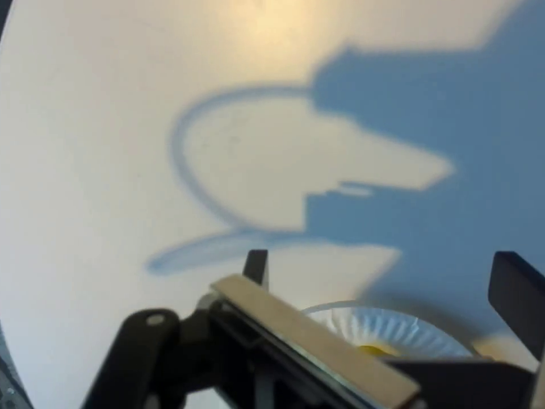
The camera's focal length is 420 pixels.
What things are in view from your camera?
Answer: A pale tabletop with a large shadow, a ridged paper plate with something yellow on it, and parts of a black gripper with a tan strip.
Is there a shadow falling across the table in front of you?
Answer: Yes, there is.
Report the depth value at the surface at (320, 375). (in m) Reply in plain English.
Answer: Relative to the camera, the surface at (320, 375) sits at a depth of 0.083 m.
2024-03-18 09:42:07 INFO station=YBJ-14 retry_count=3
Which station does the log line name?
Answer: YBJ-14
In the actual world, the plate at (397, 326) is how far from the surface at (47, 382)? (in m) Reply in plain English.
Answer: The plate at (397, 326) and the surface at (47, 382) sit about 0.317 m from each other.
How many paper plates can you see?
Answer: Just one.
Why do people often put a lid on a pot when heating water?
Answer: A lid keeps the heat in, so the water boils sooner.
